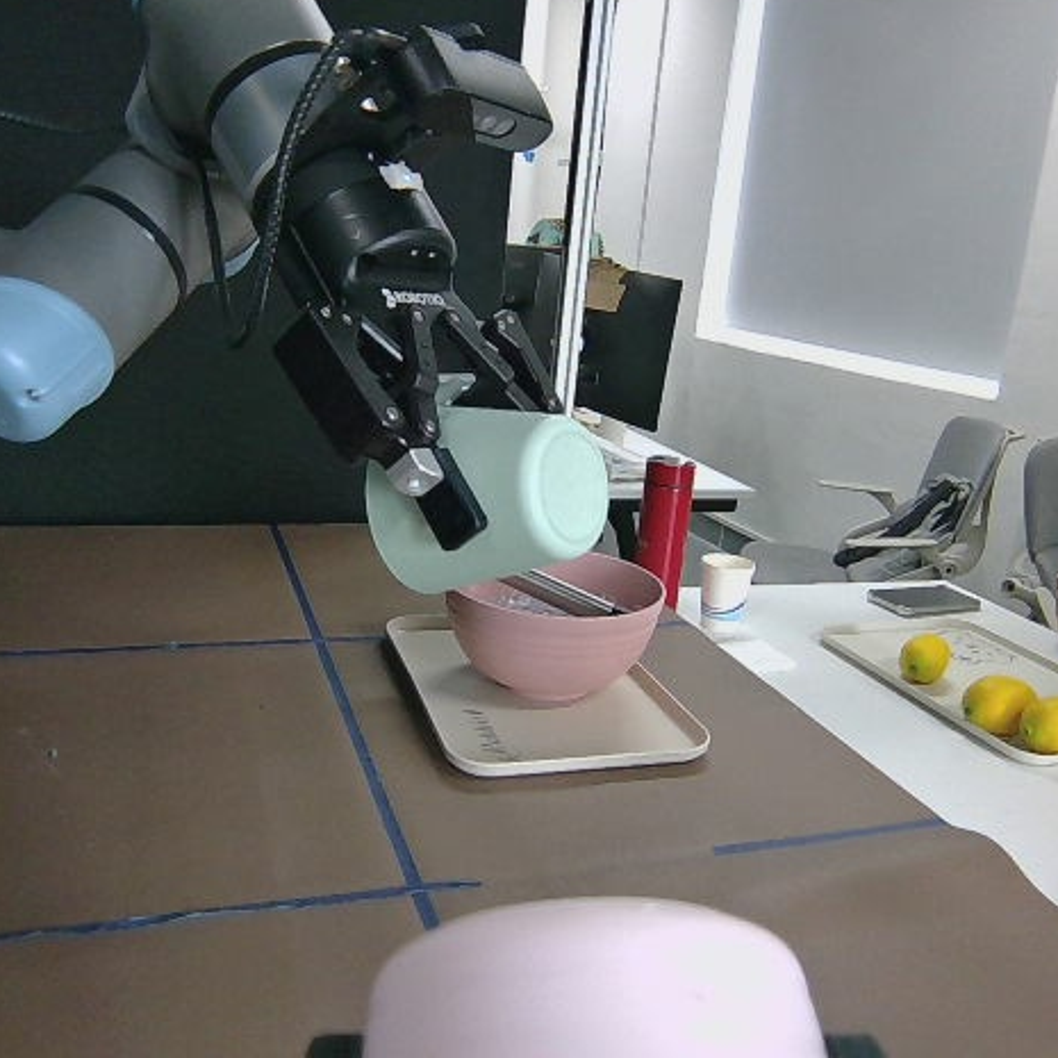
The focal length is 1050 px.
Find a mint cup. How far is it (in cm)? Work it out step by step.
Pixel: (533, 467)
Opposite edges: (465, 407), (506, 573)
Apparent size = √((506 − 465)² + (573 − 407)²) = 171 px
Physical size ≈ 7.9 cm
Distance from the camera = focal length × physical size ÷ apparent size = 1050 × 7.9 ÷ 171 = 48.5 cm
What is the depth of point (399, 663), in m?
0.975
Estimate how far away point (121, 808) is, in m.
0.706
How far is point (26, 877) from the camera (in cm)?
62.5
